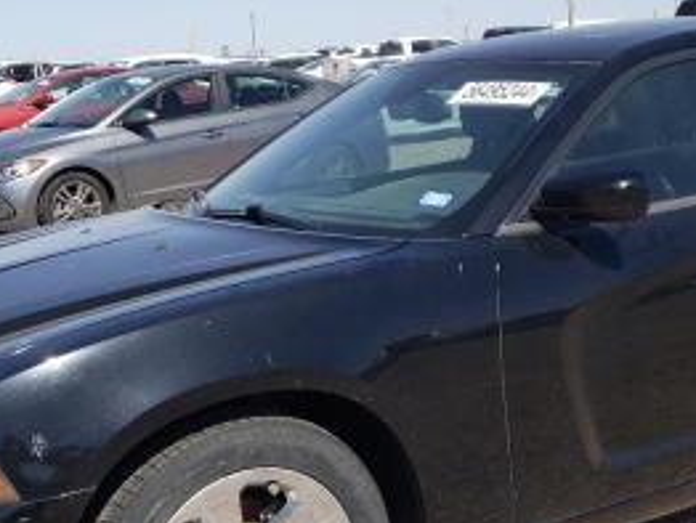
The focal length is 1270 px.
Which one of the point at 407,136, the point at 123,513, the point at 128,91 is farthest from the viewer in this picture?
the point at 128,91

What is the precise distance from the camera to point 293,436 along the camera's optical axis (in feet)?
9.52

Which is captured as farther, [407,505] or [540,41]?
[540,41]

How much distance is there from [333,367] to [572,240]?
0.75 metres

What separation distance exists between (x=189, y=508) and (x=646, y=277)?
4.40 feet

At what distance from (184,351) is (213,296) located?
20cm

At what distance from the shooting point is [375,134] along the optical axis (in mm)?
3949

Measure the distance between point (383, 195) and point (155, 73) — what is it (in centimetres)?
901

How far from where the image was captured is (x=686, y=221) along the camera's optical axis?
11.2 feet

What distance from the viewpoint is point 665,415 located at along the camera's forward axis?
11.0ft

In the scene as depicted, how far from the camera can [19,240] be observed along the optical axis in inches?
160

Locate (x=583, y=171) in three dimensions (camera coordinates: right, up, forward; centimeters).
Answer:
(61, 24, 330)

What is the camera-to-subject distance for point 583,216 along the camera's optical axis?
316 centimetres

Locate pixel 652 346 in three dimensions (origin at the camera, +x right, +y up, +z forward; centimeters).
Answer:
(81, -22, 332)

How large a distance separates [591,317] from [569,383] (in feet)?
0.59

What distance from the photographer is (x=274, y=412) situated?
2960 millimetres

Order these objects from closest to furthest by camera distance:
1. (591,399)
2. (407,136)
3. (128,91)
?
(591,399) < (407,136) < (128,91)

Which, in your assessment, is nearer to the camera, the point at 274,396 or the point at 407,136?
the point at 274,396

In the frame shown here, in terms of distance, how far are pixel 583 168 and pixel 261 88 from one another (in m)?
9.00

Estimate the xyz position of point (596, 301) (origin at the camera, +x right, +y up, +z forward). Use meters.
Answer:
(0.64, -0.10, 3.23)

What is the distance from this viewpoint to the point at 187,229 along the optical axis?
3.74 meters

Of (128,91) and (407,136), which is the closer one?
(407,136)

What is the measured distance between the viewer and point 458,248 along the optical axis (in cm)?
317
